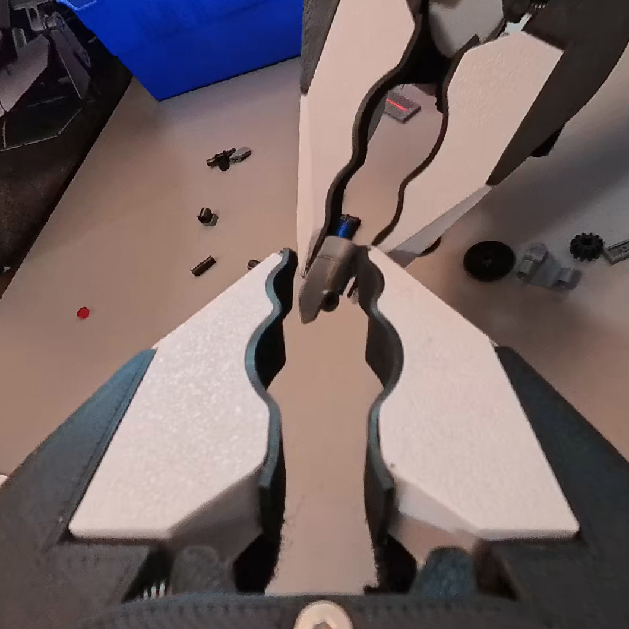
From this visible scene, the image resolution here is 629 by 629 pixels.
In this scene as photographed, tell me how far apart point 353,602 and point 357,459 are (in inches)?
6.51

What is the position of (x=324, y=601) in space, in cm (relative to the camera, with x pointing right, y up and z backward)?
(0.1, -3.1, -5.3)

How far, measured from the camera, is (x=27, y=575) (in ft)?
0.20

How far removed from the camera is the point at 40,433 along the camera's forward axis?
11.50 inches

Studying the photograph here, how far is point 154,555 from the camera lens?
2.46 inches

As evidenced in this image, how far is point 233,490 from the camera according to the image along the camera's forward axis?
0.07 meters

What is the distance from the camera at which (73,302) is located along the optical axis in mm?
343

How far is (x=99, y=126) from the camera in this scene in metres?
0.46

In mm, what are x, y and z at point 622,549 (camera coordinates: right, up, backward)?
(39, -30, -60)

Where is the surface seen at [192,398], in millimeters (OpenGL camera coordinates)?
(-21, -14, -83)

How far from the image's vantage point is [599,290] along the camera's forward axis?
0.687ft

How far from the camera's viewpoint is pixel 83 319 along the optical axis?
32.9 cm

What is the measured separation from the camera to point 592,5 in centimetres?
12.5
